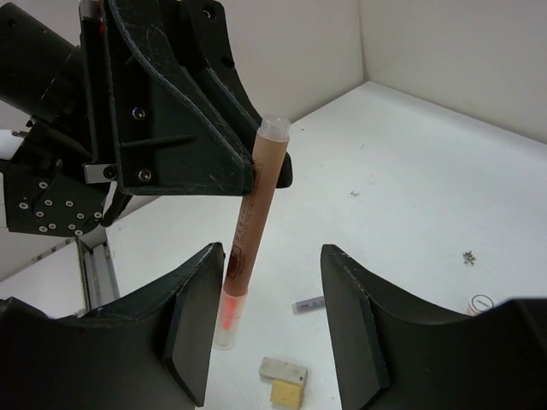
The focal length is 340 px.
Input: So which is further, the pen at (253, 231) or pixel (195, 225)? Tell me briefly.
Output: Of the pen at (253, 231) and pixel (195, 225), the one sitting further away is pixel (195, 225).
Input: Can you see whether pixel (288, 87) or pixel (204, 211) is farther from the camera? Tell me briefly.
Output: Checking pixel (288, 87) against pixel (204, 211), the farther from the camera turns out to be pixel (288, 87).
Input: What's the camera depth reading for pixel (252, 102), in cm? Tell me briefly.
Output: Pixel (252, 102) has a depth from the camera of 73 centimeters.
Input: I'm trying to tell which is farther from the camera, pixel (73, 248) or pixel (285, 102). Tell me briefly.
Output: Of pixel (73, 248) and pixel (285, 102), the more remote from the camera is pixel (285, 102).
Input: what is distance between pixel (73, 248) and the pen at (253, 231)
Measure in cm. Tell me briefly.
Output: Between pixel (73, 248) and the pen at (253, 231), the distance is 66 centimeters.
